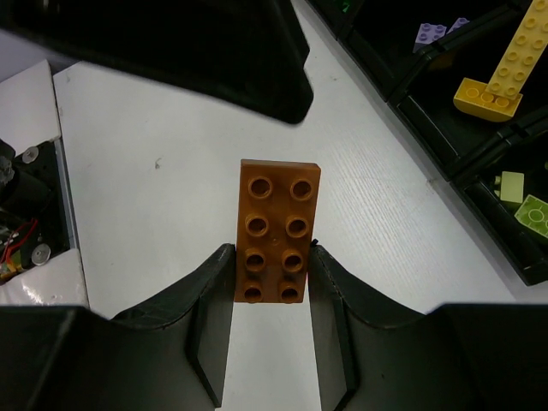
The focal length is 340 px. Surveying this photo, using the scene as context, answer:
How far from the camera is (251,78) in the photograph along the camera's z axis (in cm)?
9.7

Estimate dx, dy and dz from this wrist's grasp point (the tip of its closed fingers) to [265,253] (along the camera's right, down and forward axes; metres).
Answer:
(-0.002, 0.000, -0.007)

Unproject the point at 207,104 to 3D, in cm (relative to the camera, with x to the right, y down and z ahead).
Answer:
(-9.3, -14.7, 49.5)

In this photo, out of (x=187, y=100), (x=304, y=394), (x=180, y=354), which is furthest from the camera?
(x=187, y=100)

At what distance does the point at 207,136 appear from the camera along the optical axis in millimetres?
474

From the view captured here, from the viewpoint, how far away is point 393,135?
413mm

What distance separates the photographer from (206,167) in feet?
1.50

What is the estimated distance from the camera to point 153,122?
19.90 inches

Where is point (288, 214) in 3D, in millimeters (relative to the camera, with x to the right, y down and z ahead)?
(7, 4, 136)

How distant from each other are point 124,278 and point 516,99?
505 millimetres

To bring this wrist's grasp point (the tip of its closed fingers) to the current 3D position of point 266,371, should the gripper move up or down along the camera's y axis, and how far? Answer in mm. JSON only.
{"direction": "down", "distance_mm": 153}

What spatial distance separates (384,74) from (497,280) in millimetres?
255

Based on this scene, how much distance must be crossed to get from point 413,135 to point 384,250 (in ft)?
0.44

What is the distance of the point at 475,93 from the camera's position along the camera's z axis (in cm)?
38.2

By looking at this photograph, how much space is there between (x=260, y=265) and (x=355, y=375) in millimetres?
83

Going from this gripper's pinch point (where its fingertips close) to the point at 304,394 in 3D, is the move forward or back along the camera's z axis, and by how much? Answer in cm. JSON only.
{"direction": "forward", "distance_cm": 18.5}

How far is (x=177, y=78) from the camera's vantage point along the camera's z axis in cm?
9.6

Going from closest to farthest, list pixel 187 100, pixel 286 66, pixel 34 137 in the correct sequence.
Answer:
pixel 286 66 < pixel 187 100 < pixel 34 137

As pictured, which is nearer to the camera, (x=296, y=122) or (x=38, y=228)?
(x=296, y=122)

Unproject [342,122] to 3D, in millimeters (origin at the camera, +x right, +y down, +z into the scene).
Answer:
(92, -105, 435)

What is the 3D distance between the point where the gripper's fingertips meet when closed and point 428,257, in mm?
267

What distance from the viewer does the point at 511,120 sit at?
0.38 metres

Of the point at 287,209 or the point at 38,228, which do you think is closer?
the point at 287,209

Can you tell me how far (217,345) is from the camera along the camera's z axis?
0.10 meters

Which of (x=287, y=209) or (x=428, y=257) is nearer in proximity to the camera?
(x=287, y=209)

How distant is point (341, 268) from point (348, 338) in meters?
0.05

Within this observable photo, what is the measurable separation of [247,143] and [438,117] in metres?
0.24
